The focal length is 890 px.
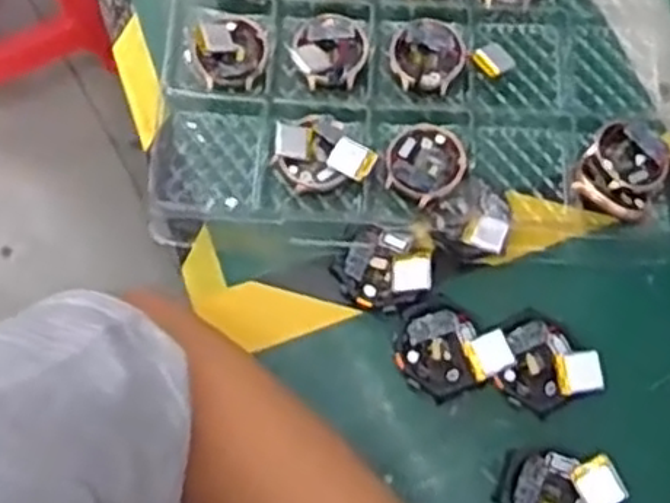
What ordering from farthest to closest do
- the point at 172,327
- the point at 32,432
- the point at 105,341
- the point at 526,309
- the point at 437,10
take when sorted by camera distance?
1. the point at 437,10
2. the point at 526,309
3. the point at 172,327
4. the point at 105,341
5. the point at 32,432

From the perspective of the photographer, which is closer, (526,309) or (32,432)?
(32,432)

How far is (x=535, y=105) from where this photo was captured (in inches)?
20.81

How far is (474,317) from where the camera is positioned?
499 millimetres

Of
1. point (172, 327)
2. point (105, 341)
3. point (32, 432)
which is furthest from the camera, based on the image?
point (172, 327)

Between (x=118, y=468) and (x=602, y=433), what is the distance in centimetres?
24.9

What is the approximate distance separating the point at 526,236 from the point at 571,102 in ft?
0.303

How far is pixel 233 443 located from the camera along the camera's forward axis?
428mm

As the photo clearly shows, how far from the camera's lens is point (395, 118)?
1.669 feet

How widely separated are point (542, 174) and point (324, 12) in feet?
0.543

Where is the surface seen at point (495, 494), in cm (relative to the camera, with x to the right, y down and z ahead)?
(8.3, 12.4, 46.0)

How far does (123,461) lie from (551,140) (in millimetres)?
298

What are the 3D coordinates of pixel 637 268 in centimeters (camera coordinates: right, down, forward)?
(17.0, 1.0, 49.5)

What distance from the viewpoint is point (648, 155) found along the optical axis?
19.66 inches

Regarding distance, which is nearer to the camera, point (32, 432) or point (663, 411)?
point (32, 432)

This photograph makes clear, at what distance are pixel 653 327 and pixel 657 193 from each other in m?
0.076

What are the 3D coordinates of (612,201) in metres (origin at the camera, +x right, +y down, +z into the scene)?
(0.150, -0.027, 0.475)

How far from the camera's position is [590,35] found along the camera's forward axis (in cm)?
53.8

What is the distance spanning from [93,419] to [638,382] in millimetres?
285

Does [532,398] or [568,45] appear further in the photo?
[568,45]

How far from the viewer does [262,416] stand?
432 millimetres

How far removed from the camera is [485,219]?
1.628 ft

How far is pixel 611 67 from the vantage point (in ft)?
1.740
